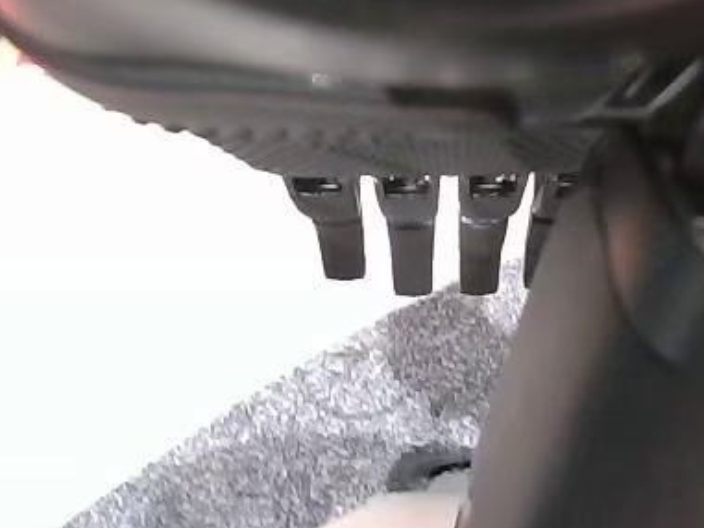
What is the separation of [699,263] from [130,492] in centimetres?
52.2

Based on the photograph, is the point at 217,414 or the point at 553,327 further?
the point at 217,414

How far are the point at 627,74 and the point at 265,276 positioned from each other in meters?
0.477

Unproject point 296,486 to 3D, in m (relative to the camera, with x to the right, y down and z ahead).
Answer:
(-0.045, 0.185, 0.464)

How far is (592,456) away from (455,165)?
0.169 ft

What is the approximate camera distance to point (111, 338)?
0.521 m

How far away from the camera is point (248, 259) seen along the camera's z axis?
524 millimetres

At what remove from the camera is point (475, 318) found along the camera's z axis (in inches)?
18.89

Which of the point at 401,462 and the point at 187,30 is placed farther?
the point at 401,462

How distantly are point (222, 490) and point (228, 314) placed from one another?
0.147m

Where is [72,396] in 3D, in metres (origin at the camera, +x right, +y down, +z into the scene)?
(-0.229, 0.113, 0.512)

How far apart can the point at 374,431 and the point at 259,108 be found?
43.0 cm

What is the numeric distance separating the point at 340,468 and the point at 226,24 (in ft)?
1.472

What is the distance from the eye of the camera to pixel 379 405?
1.549 feet

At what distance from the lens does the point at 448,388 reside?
467 mm

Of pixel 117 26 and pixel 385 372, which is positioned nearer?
pixel 117 26

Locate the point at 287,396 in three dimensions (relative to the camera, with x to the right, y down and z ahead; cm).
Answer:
(-5.3, 11.3, 48.5)

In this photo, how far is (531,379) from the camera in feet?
0.184

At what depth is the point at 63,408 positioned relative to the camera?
51.0 cm

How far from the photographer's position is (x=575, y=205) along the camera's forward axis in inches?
2.10

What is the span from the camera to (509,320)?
0.476 m
